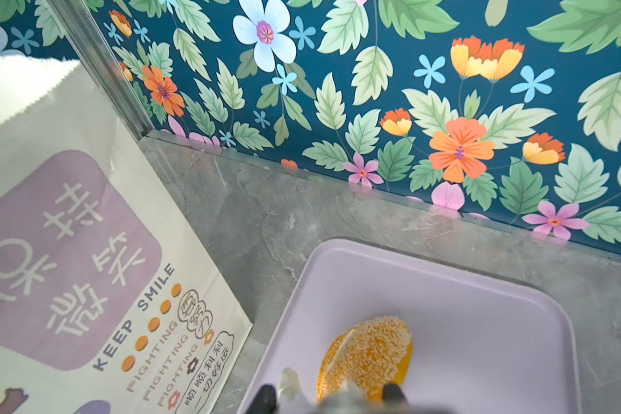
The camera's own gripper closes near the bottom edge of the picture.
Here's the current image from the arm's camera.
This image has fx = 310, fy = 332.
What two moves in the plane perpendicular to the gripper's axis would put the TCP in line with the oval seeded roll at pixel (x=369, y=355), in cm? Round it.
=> right: 4 centimetres and down: 12 centimetres
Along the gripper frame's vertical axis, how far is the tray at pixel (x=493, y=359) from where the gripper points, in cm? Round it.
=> down: 15 centimetres
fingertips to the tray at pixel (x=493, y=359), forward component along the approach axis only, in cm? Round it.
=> 14 centimetres
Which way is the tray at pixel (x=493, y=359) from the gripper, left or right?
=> right
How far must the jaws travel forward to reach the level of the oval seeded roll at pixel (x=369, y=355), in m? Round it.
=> 0.12 metres
